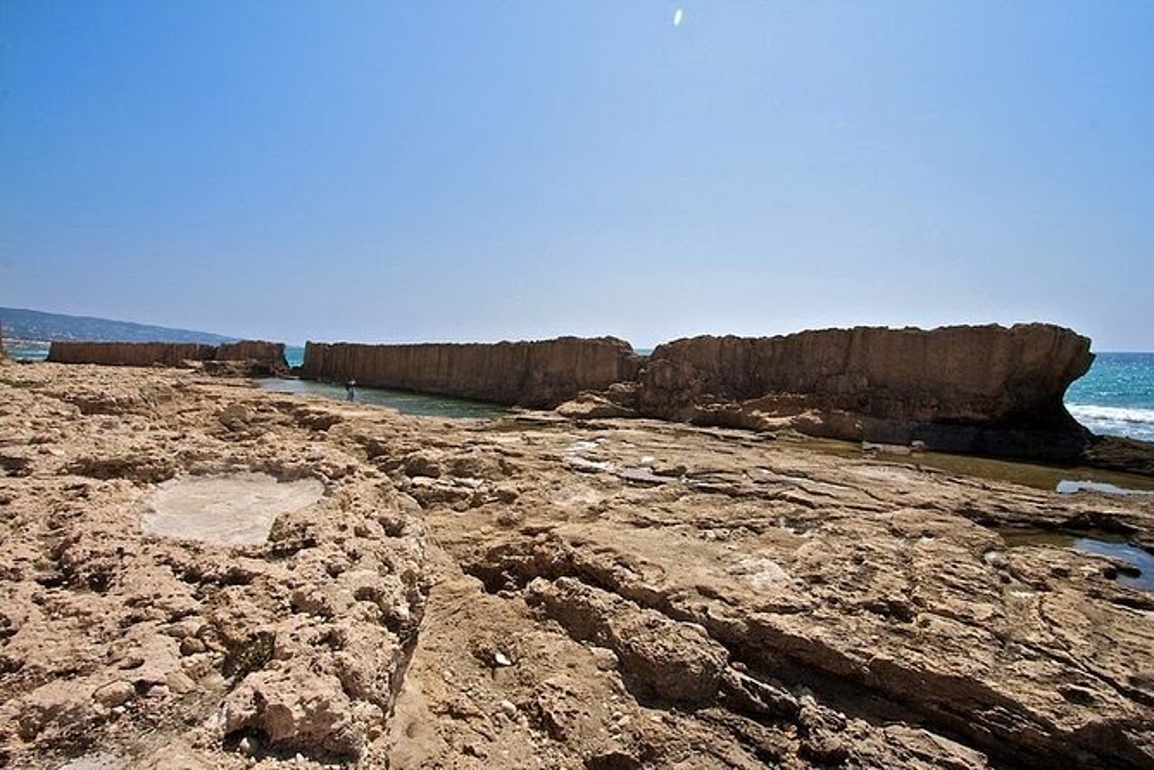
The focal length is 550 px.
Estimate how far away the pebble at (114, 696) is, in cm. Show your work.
Edge pixels: (95, 702), (135, 686)
Actual size: about 19.2 cm
Size in the image = sqrt((135 - 95)^2 + (702 - 686)^2) = 43 px
Depth = focal length * actual size / size in the image = 550 * 19.2 / 43 = 245.6 cm
